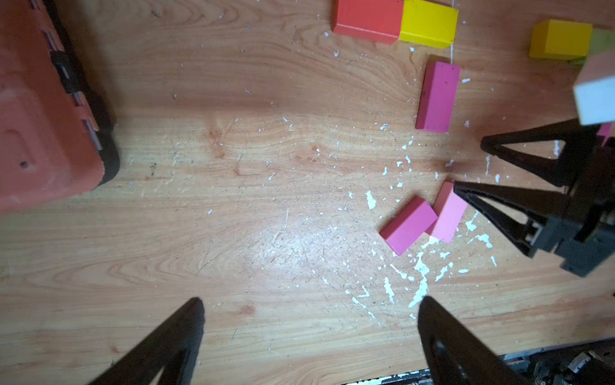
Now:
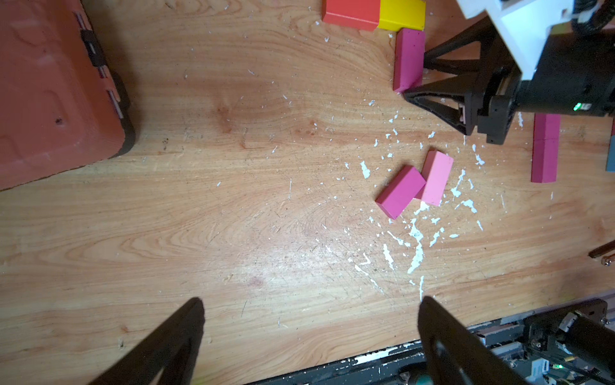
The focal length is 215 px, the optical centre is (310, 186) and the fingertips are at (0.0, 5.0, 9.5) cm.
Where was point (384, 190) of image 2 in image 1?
[391, 222]
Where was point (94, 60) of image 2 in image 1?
[68, 85]
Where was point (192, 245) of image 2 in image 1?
[181, 273]
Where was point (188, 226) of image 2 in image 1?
[177, 254]
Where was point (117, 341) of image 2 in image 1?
[107, 360]
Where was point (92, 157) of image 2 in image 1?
[67, 195]
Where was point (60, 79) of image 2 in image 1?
[23, 117]
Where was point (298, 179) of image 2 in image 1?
[296, 208]
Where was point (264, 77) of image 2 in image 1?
[262, 97]
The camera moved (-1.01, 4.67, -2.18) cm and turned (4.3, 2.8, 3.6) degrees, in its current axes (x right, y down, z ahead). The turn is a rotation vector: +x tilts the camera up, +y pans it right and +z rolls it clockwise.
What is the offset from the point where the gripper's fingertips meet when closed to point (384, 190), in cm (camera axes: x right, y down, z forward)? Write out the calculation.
Match in image 1: (391, 222)
Lens distortion: small
With the camera's turn undone = (391, 222) rotated by (-4.3, -2.8, -3.6) degrees = (383, 233)
Disparity in y = 233 − 190 = 43 px
Pixels from centre = 233 − 186 = 47 px
Depth = (focal length × move down − pixels from centre × move ahead) ÷ disparity = (215 × 4.67 − 47 × (-2.18)) ÷ 43 = (1004.05 − (-102.46)) ÷ 43 = 1106.51 ÷ 43 = 25.7 cm
Right of the camera = (x − centre x) × depth ÷ focal length = (384 − 310) × 25.7 ÷ 215 = 8.8 cm
Down from the camera = (y − centre y) × depth ÷ focal length = (190 − 186) × 25.7 ÷ 215 = 0.5 cm
From the fingertips = (right, down, depth) − fingertips = (8.8, 0.5, 25.7) − (0.0, 5.0, 9.5) = (8.8, -4.5, 16.2) cm
Between the fingers? no
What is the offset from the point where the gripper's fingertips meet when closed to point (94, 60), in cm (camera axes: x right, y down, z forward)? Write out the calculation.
Match in image 1: (68, 85)
Lens distortion: small
With the camera's turn undone = (68, 85) rotated by (-4.3, -2.8, -3.6) degrees = (45, 115)
Disparity in y = 115 − 60 = 55 px
Pixels from centre = 115 − 186 = -71 px
Depth = (focal length × move down − pixels from centre × move ahead) ÷ disparity = (215 × 4.67 − (-71) × (-2.18)) ÷ 55 = (1004.05 − 154.78) ÷ 55 = 849.27 ÷ 55 = 15.4 cm
Right of the camera ≈ -15.5 cm
Down from the camera ≈ -8.5 cm
From the fingertips = (right, down, depth) − fingertips = (-15.5, -8.5, 15.4) − (0.0, 5.0, 9.5) = (-15.5, -13.5, 5.9) cm
Between the fingers? no
